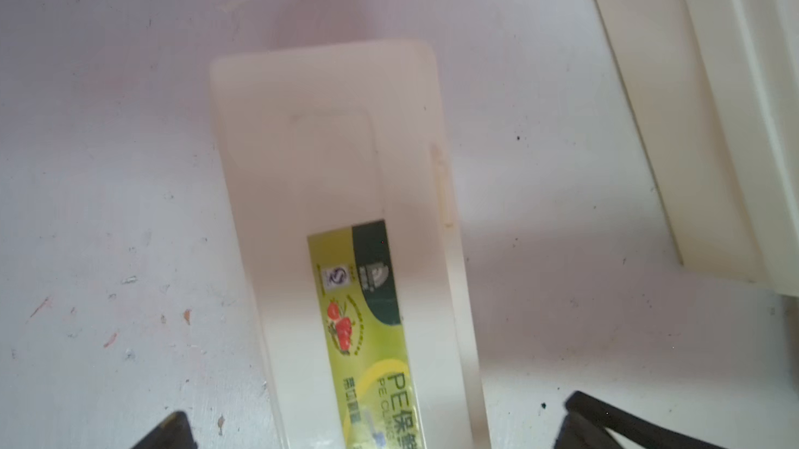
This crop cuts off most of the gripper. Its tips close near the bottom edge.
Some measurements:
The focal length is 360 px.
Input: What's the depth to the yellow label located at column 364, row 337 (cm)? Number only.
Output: 14.2
